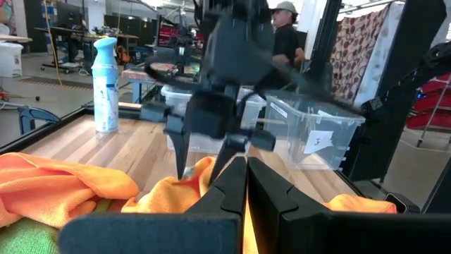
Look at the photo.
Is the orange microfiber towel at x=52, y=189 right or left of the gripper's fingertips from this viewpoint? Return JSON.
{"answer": "left"}
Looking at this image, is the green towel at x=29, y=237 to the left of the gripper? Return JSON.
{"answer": true}
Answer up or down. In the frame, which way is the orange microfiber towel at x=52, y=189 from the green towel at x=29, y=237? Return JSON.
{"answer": "up"}
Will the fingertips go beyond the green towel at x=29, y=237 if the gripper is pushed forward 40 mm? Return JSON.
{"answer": false}
